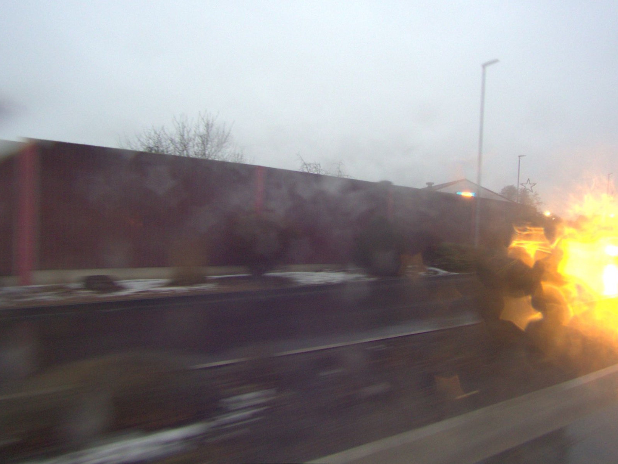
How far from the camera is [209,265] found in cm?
1114

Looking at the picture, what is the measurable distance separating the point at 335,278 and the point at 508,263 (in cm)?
667

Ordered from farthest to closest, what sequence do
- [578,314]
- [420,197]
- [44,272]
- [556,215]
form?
[556,215], [420,197], [44,272], [578,314]

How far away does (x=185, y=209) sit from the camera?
10613 mm

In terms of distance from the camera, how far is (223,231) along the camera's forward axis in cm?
1123

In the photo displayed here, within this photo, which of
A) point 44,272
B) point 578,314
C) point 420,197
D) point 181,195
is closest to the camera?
point 578,314

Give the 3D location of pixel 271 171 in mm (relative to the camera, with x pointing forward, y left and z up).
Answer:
(12087, 1199, 1865)

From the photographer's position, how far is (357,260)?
503 inches

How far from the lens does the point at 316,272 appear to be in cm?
1187

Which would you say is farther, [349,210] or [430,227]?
[430,227]

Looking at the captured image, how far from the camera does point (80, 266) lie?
929 centimetres

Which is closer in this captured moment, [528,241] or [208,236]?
[528,241]

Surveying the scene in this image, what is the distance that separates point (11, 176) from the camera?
846 centimetres

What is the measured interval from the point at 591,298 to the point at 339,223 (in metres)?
7.49

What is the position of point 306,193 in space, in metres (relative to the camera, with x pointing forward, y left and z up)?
(12.94, 0.10, 1.25)

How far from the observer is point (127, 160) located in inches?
383

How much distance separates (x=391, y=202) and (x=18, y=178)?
12.3 metres

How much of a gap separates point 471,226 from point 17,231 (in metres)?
18.3

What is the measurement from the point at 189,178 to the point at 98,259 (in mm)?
3162

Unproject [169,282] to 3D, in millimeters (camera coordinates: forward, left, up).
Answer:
(9089, 3393, -1177)

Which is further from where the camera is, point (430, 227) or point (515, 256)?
point (430, 227)

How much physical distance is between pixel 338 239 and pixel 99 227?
780 centimetres

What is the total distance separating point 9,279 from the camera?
8.47m
